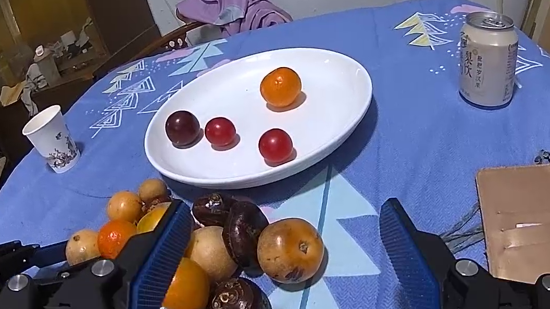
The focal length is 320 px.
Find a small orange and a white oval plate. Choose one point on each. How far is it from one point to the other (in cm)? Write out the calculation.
Small orange: pixel (280, 88), depth ≈ 35.2 cm
White oval plate: pixel (335, 81), depth ≈ 37.7 cm
Gap in the image plane ≈ 6.6 cm
Depth gap = 37.7 - 35.2 = 2.5 cm
Straight-line distance = √(gap in the image plane² + depth gap²) = √(6.6² + 2.5²) = 7.1 cm
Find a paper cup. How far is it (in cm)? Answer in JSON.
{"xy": [46, 130], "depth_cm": 35.2}
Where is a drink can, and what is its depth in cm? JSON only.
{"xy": [488, 34], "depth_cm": 25.4}
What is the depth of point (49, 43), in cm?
144.3
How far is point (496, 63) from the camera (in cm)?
26.2
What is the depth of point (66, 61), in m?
1.30
